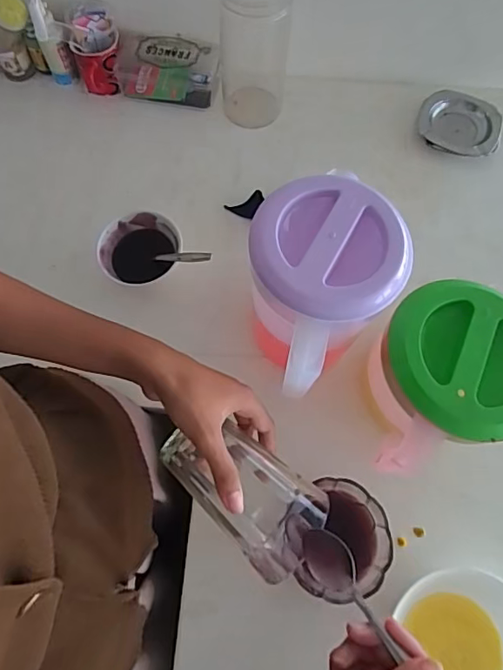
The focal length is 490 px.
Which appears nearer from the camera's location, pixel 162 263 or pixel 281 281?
pixel 281 281

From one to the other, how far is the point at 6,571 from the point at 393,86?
29.79 inches

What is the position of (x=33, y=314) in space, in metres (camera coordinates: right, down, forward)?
(-0.166, -0.020, 0.377)

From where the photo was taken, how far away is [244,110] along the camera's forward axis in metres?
0.695

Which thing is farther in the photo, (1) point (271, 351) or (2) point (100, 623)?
(1) point (271, 351)

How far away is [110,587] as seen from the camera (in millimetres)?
396

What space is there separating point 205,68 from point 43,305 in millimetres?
462

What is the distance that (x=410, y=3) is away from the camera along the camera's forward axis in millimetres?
637

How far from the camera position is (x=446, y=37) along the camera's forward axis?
68.1cm

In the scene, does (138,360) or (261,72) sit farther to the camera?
(261,72)

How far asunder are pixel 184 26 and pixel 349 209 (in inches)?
18.13

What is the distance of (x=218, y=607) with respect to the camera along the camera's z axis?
52.4 centimetres

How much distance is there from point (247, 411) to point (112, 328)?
131 millimetres

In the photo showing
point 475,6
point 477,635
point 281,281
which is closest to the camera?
point 281,281

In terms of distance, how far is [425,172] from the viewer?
2.216ft

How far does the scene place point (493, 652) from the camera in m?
0.510

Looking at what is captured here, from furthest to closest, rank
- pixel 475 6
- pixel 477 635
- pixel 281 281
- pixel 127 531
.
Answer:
pixel 475 6, pixel 477 635, pixel 127 531, pixel 281 281

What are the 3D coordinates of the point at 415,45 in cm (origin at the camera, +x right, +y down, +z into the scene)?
(26.3, -46.3, 70.2)

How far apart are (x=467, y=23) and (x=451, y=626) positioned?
2.459 feet

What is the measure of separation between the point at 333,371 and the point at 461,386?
165mm

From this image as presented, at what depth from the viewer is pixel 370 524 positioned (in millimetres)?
518

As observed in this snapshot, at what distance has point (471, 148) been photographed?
0.669 metres

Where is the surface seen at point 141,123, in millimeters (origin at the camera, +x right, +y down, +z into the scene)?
(-167, -325, 693)
